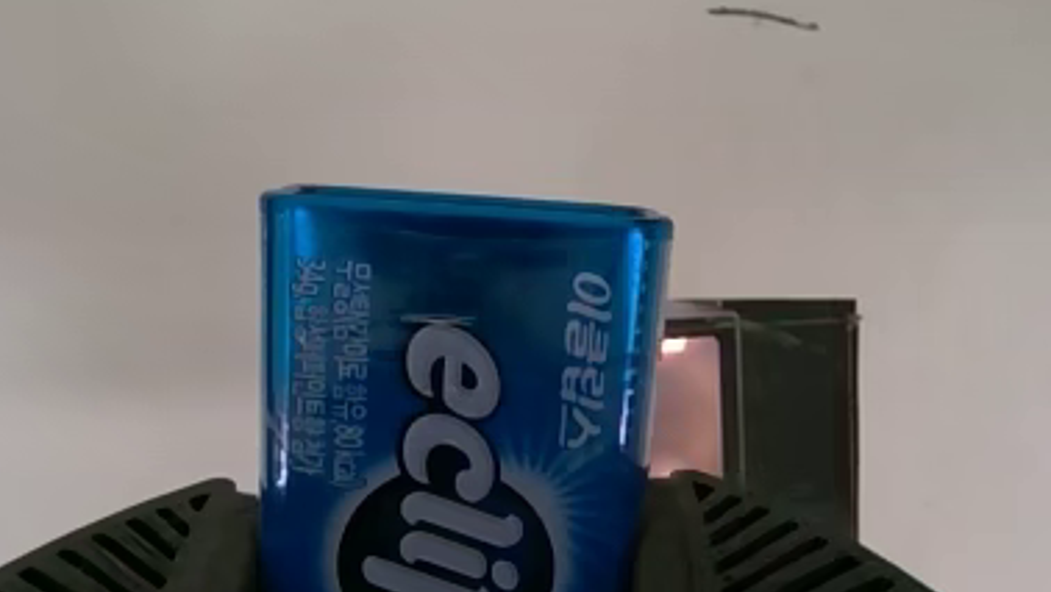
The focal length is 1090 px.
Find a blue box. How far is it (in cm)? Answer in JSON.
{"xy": [457, 343], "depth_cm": 10.5}
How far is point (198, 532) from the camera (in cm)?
11.2
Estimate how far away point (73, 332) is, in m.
0.202
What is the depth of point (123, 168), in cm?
20.1
